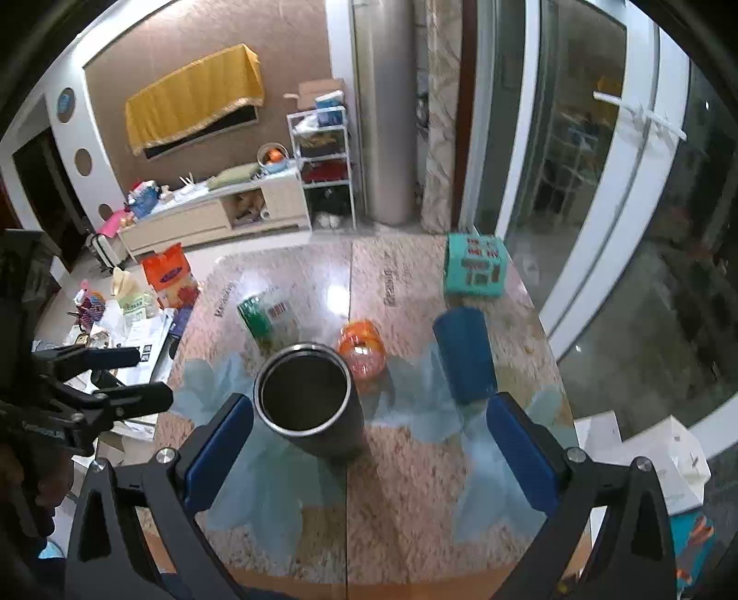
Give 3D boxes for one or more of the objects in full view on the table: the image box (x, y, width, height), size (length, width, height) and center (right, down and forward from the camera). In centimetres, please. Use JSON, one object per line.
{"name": "dark blue cup", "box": [433, 307, 64, 98], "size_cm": [10.8, 5.9, 6.8], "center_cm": [12.0, 7.5, 33.4]}

